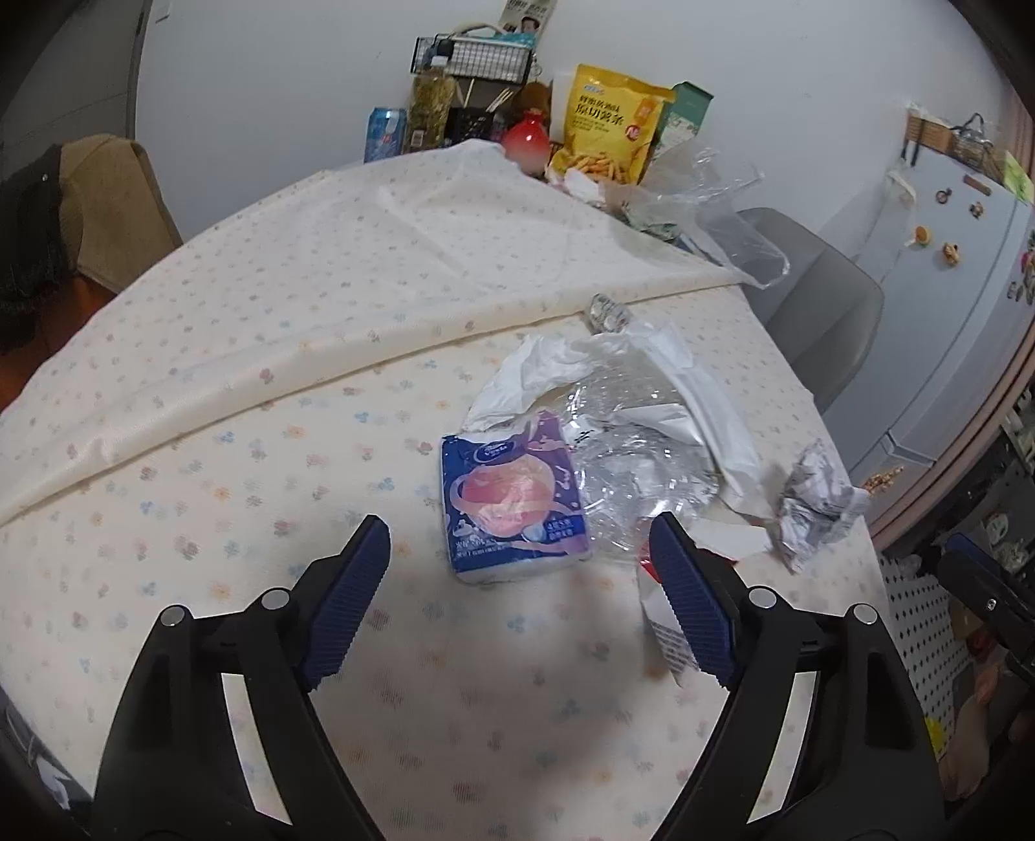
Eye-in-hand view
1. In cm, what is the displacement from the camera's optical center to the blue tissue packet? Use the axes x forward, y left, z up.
(14.8, 0.0, -4.1)
